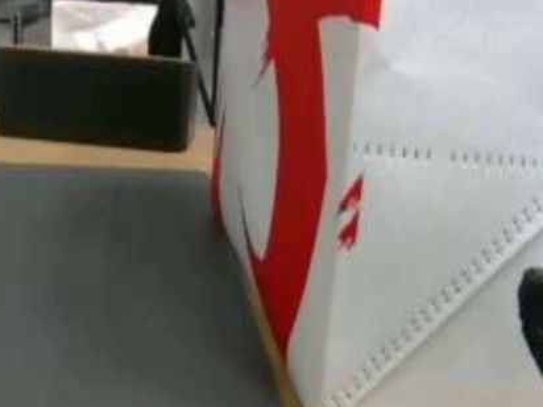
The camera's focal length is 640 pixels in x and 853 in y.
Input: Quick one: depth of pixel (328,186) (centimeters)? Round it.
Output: 24
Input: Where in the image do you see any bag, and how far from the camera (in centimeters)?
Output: (512,109), 23 centimetres
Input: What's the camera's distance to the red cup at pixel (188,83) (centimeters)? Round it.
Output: Can't see any red cup.
